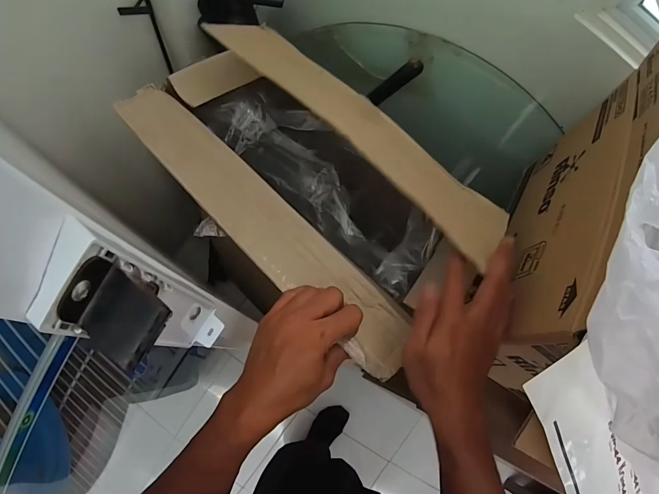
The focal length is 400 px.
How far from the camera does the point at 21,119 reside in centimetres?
57.1

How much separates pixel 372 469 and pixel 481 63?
4.417 ft

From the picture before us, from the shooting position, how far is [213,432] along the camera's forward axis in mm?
344

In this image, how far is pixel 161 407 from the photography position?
45.73 inches

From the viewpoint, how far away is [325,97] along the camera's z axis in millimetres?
451

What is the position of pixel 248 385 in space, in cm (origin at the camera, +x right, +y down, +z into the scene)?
(-7.6, 12.8, 35.1)

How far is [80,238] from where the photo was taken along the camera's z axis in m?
0.119

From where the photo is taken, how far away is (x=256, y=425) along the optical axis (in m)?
0.346

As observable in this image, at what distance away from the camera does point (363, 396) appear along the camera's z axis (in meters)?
1.336

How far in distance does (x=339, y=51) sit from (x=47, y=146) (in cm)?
63.2

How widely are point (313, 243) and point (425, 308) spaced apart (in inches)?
5.78

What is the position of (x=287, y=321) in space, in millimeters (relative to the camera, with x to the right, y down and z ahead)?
(-38, 68, 362)

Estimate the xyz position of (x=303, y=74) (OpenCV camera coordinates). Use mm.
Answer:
(-32, -223, 480)

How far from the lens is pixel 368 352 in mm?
414

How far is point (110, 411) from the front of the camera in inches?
18.87

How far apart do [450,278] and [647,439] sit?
11.12 inches
